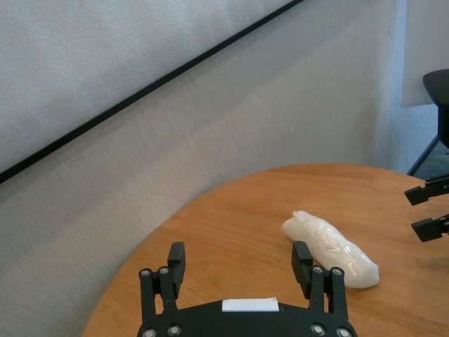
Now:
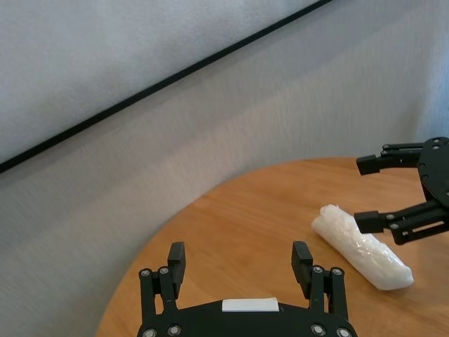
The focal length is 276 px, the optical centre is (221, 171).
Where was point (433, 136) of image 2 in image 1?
[391, 134]
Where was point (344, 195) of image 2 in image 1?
[308, 201]
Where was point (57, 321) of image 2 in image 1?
out of view
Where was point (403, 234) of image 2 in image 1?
moved
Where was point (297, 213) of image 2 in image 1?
[264, 224]
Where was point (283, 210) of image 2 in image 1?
[250, 223]
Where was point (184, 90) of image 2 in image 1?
[140, 113]
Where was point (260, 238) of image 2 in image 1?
[230, 254]
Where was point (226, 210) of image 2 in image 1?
[196, 229]
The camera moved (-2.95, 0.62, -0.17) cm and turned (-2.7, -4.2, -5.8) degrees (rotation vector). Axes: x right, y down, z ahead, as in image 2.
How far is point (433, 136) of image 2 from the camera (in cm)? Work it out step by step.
In image 1: (391, 134)
Lens distortion: small
With the camera's turn undone = (391, 134) rotated by (2.7, 4.2, 5.8) degrees = (425, 138)
Parallax in x = 425 − 433 = -8 px, too small to triangulate
Depth ≈ 107.9 cm
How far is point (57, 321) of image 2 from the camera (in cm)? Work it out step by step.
In image 1: out of view, so can't triangulate
Depth ≈ 51.1 cm
